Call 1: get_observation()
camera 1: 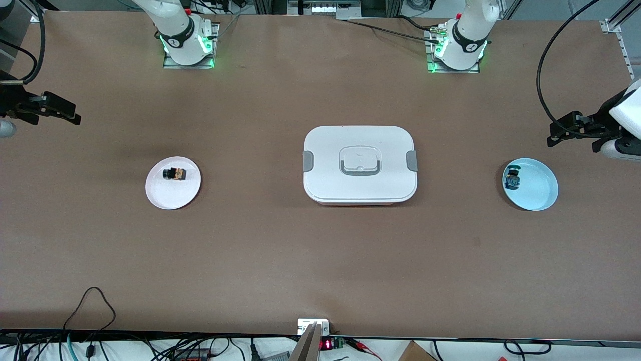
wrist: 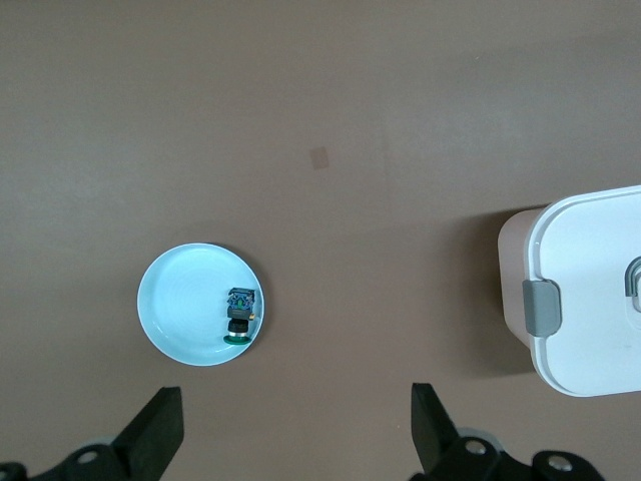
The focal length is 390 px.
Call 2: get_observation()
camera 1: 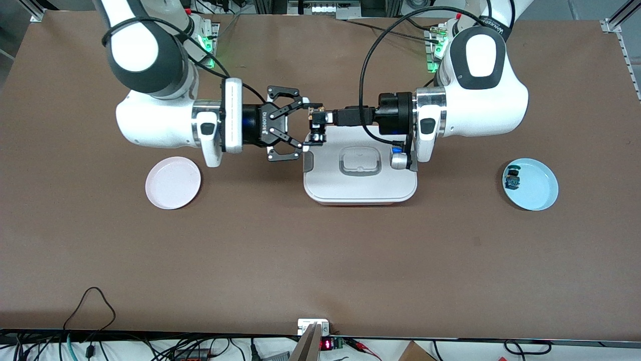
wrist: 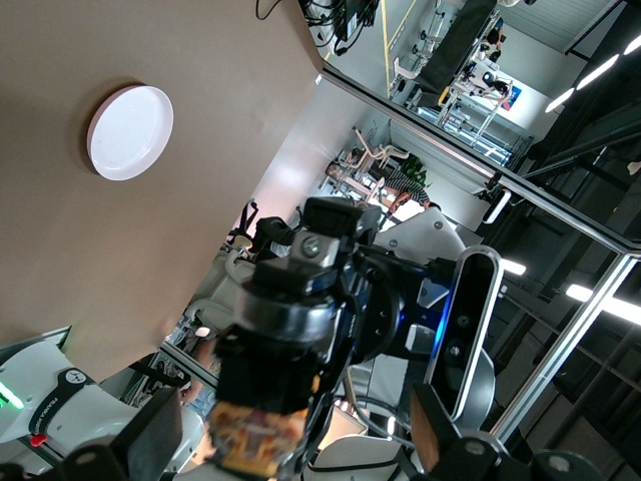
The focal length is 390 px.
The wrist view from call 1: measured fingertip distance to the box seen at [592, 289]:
39.8 cm.
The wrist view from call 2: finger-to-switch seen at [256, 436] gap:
6.8 cm.
